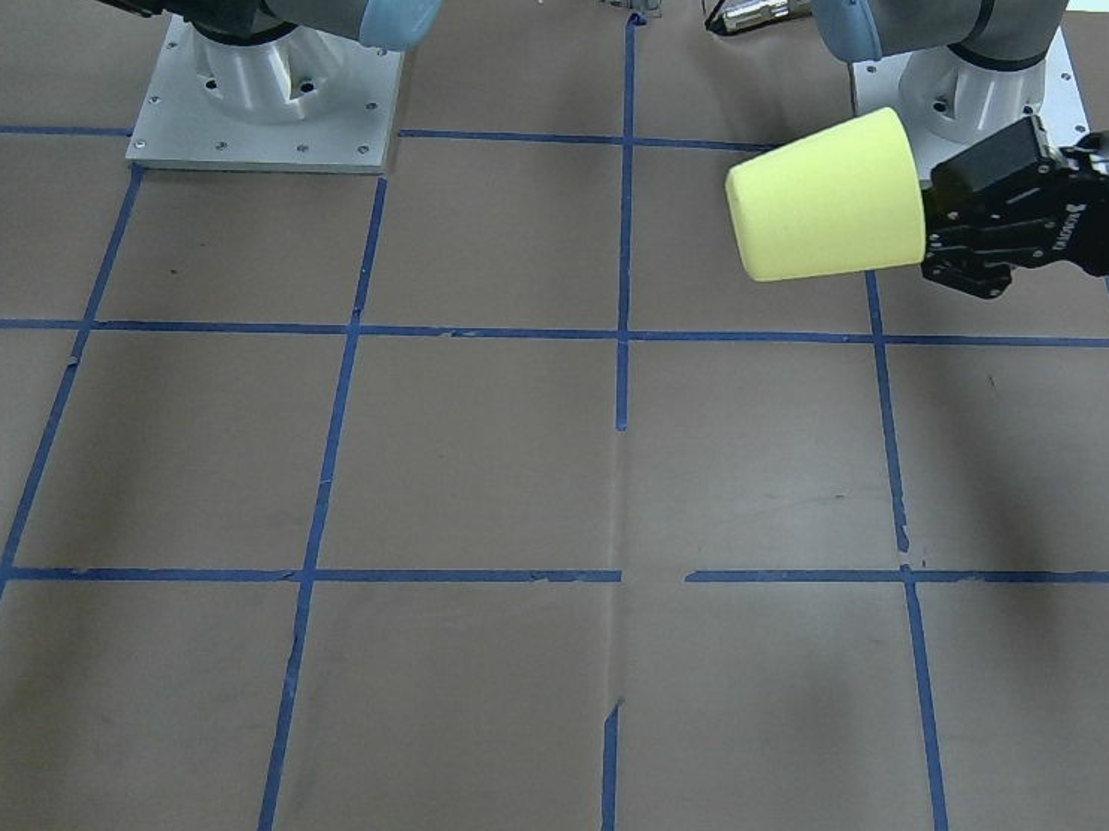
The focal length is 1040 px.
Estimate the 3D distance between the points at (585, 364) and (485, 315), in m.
0.112
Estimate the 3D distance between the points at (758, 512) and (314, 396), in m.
0.405
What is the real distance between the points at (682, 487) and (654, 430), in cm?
5.9
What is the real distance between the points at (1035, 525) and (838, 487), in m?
0.172
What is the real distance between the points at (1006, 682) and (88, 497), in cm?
76.8
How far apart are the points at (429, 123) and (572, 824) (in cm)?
72.0
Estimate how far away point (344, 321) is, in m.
0.960
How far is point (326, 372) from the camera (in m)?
0.936
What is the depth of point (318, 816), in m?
0.749
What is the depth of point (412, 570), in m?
0.847
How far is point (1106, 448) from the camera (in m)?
0.937
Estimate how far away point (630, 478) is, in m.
0.898
